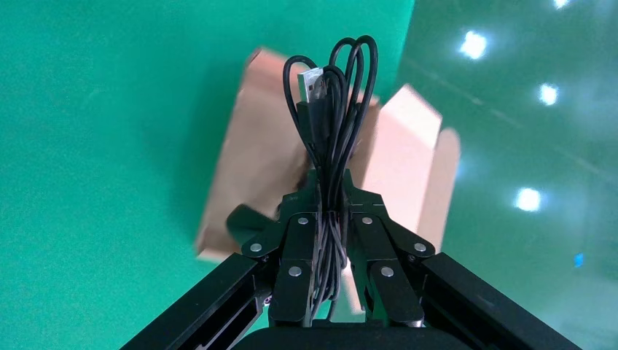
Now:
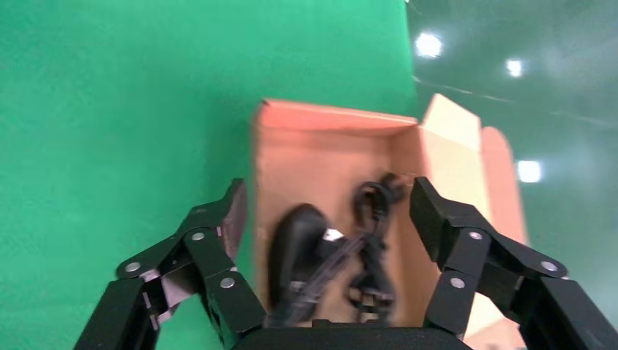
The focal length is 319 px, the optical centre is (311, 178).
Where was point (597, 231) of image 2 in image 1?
[509, 243]
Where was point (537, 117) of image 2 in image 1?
[497, 135]
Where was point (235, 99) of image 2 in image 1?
[236, 39]
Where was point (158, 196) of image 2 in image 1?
[153, 97]
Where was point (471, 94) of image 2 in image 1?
[444, 96]
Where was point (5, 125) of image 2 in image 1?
out of view
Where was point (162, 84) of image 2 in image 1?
[179, 8]
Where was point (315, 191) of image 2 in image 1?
[278, 132]
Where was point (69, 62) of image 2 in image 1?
out of view
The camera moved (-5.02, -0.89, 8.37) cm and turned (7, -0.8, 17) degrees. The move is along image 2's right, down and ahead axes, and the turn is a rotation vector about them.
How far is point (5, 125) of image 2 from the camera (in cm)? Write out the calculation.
Match in image 1: out of view, so can't triangulate
Depth by eye ≈ 25.0 cm
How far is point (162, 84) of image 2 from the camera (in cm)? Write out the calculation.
Match in image 1: (179, 8)
Lens distortion: small
Corrected for the turn = (179, 8) rotated by (-7, 0.8, -17) degrees = (154, 97)
Shift in y = 97 - 84 = 13 px
Pixels from centre = 97 - 178 = -81 px
Depth = (focal length · move down - pixels from centre · move ahead) / shift = (319 · (-0.89) - (-81) · 8.37) / 13 = (-283.91 - (-677.97)) / 13 = 394.06 / 13 = 30.3 cm
